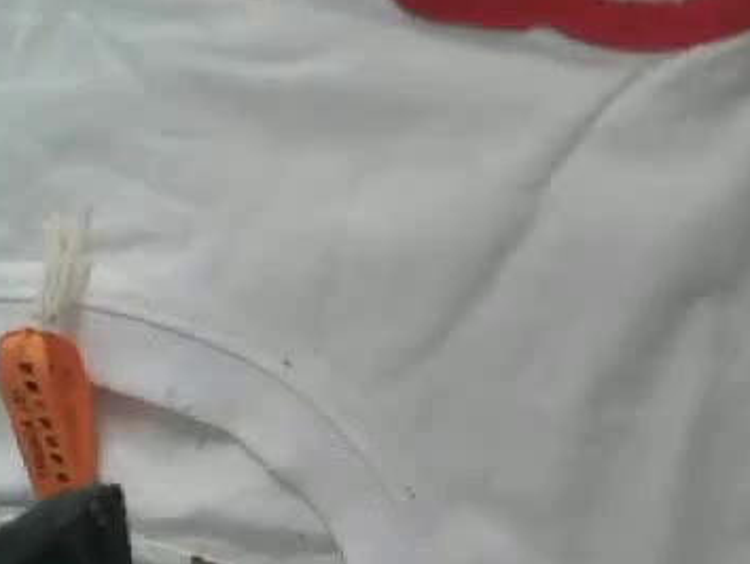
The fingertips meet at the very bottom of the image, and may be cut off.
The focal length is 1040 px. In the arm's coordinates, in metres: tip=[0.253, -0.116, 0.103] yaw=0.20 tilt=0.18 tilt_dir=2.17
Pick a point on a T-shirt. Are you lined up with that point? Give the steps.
T-shirt: pixel (594, 204)
Where the gripper would land: (556, 329)
Offset right in the image ≈ 0.008 m
Offset up in the image ≈ 0.027 m
Image right, in the arm's axes = (cos(yaw), sin(yaw)) = (cos(0.20), sin(0.20)) = (0.980, 0.199)
Image up, in the arm's axes = (-sin(yaw), cos(yaw)) = (-0.199, 0.980)
Move = offset right · image right + offset up · image up = 0.008 · (0.980, 0.199) + 0.027 · (-0.199, 0.980) = (0.002, 0.028) m
New position = tip + move = (0.253, -0.116) + (0.002, 0.028) = (0.255, -0.088) m
Length of the move = √(0.002² + 0.028²) = 0.028 m
Lined up (within 0.02 m)? 0.028 ≥ 0.02, so no
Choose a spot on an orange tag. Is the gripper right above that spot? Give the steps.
Orange tag: pixel (43, 378)
Where the gripper would land: (556, 329)
Offset right in the image ≈ -0.110 m
Offset up in the image ≈ -0.009 m
Image right, in the arm's axes = (cos(yaw), sin(yaw)) = (cos(0.20), sin(0.20)) = (0.980, 0.199)
Image up, in the arm's axes = (-sin(yaw), cos(yaw)) = (-0.199, 0.980)
Move = offset right · image right + offset up · image up = -0.110 · (0.980, 0.199) + (-0.009) · (-0.199, 0.980) = (-0.106, -0.031) m
New position = tip + move = (0.253, -0.116) + (-0.106, -0.031) = (0.147, -0.147) m
Length of the move = √((-0.106)² + (-0.031)²) = 0.110 m
Lined up (within 0.02 m)? 0.110 ≥ 0.02, so no
